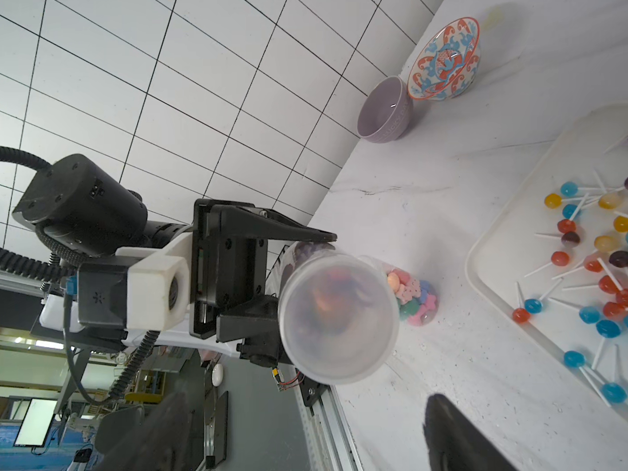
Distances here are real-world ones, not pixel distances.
spatial distance the spot at pixel (590, 25) to the spot at pixel (251, 28):
51.1 centimeters.
the spot at pixel (251, 28) z-depth:
57.4 centimeters.
distance the spot at pixel (338, 140) to the spot at pixel (495, 100):
36.4 centimeters.
the spot at pixel (518, 398) range from camera:
30.4 centimeters.
more remote of the spot at pixel (495, 100) and the spot at pixel (377, 300):
The spot at pixel (495, 100).
viewer distance to the spot at pixel (597, 350):
26.4 centimeters.
